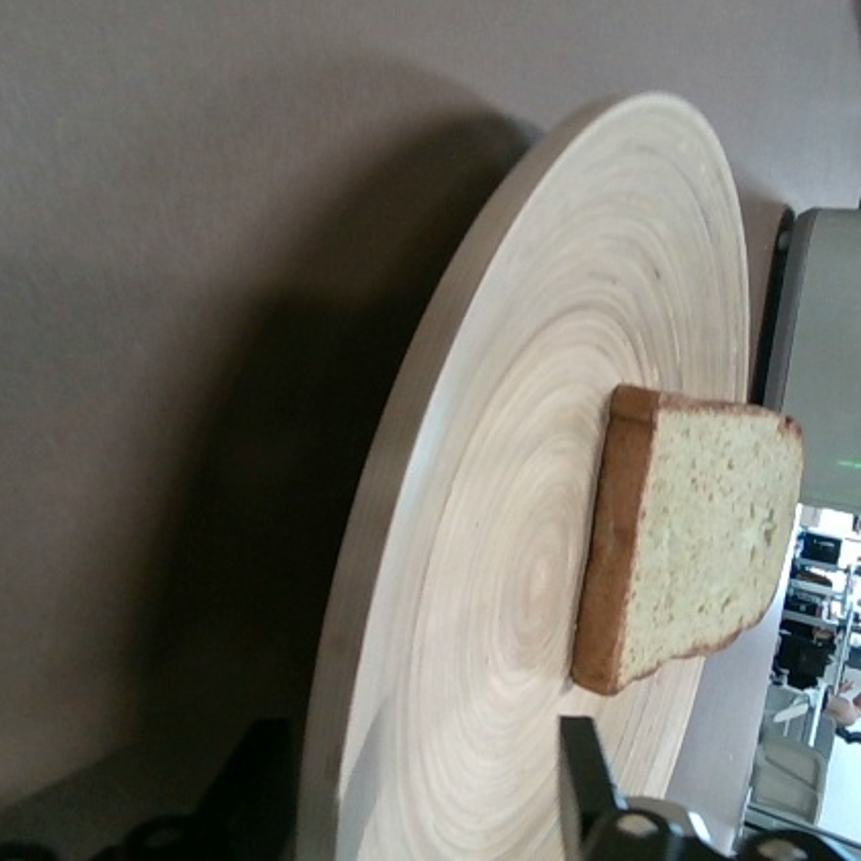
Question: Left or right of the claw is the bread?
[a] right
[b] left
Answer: [a] right

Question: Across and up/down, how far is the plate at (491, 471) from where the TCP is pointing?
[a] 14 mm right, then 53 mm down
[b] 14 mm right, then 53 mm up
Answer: [b] 14 mm right, then 53 mm up

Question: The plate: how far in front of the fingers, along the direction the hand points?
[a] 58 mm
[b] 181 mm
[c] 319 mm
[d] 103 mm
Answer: [a] 58 mm

